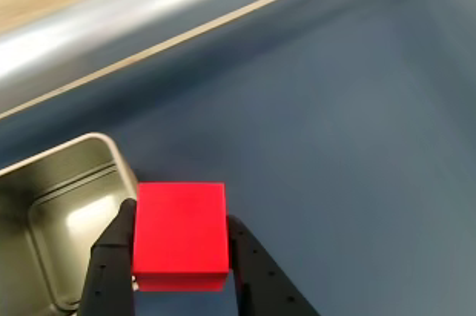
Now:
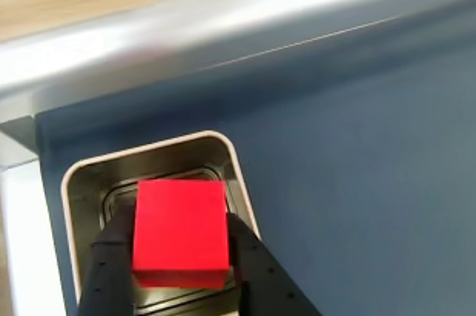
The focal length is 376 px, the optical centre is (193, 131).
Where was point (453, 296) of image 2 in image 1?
[354, 245]
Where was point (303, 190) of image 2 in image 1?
[213, 174]
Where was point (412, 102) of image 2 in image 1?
[303, 75]
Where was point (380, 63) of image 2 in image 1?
[271, 44]
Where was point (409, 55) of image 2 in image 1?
[296, 33]
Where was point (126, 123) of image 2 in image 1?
[39, 140]
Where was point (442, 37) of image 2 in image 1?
[325, 11]
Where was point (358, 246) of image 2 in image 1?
[267, 215]
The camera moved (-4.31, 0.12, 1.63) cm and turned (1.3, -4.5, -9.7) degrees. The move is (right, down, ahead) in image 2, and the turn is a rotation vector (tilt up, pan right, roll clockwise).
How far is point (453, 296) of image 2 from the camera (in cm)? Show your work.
Match in image 1: (354, 245)
Lens distortion: small
With the camera's turn undone = (354, 245) rotated by (-1.3, 4.5, 9.7) degrees = (368, 288)
Shift in x = 368 - 453 = -85 px
Pixels from centre = 368 - 193 = 175 px
Depth = (focal length * move right - pixels from centre * move ahead) / shift = (376 * (-4.31) - 175 * 1.63) / (-85) = (-1620.56 - 285.25) / (-85) = -1905.81 / (-85) = 22.4 cm
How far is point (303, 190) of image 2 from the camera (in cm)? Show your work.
Match in image 1: (213, 174)
Lens distortion: small
With the camera's turn undone = (213, 174) rotated by (-1.3, 4.5, 9.7) degrees = (234, 188)
Shift in x = 234 - 303 = -69 px
Pixels from centre = 234 - 193 = 41 px
Depth = (focal length * move right - pixels from centre * move ahead) / shift = (376 * (-4.31) - 41 * 1.63) / (-69) = (-1620.56 - 66.83) / (-69) = -1687.39 / (-69) = 24.5 cm
